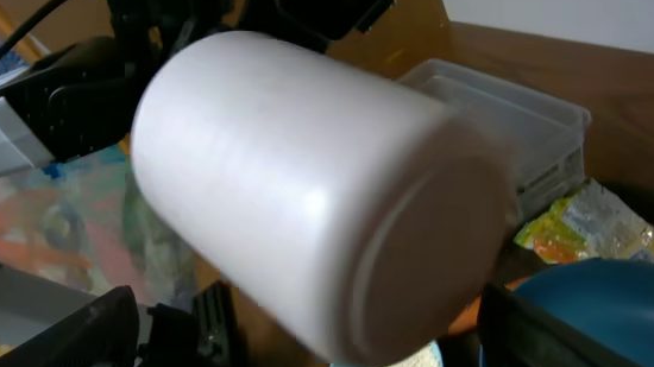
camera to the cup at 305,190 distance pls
About 6.8cm.
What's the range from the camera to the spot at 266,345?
About 53.3cm.
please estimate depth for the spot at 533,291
37.3cm.
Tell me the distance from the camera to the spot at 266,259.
Approximately 7.3cm.
